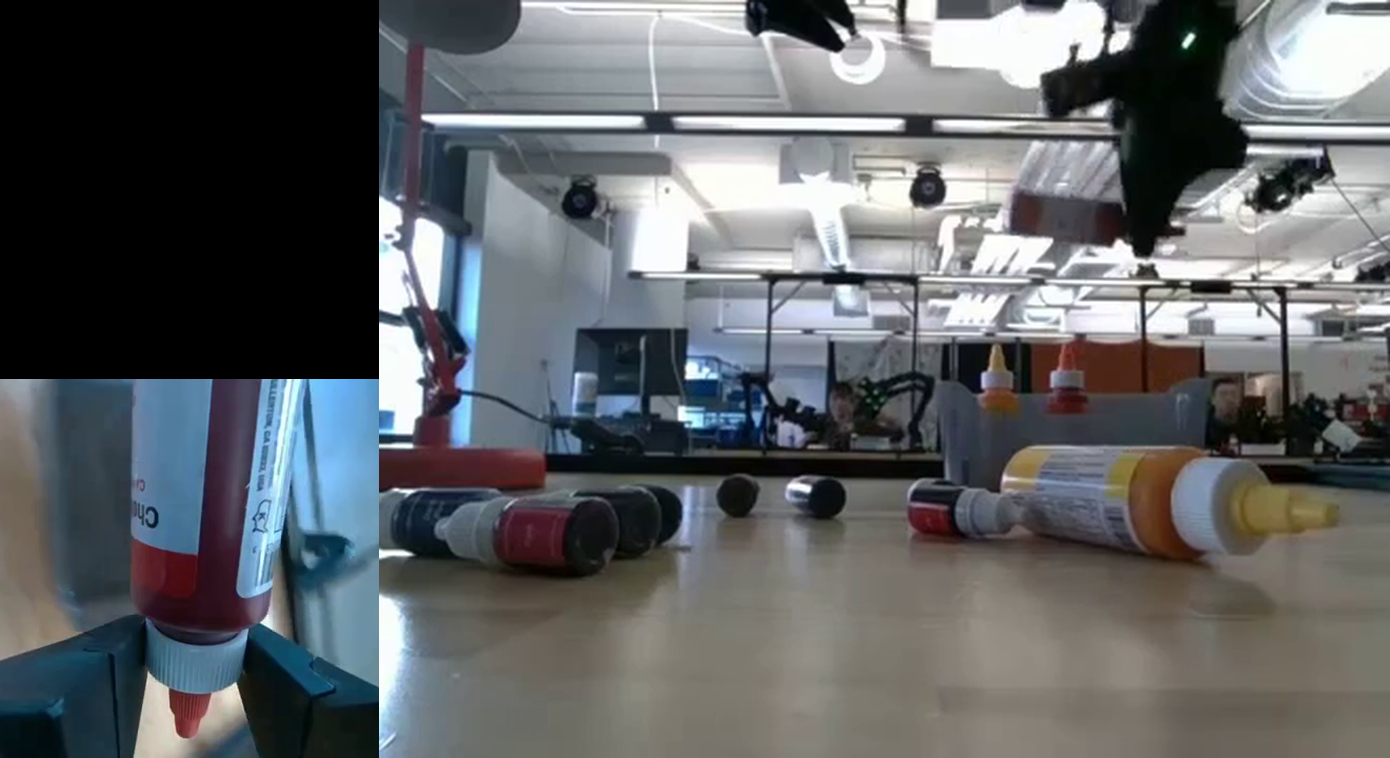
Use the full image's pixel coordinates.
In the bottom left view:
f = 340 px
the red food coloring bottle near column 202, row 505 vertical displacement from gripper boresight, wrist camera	4 cm up
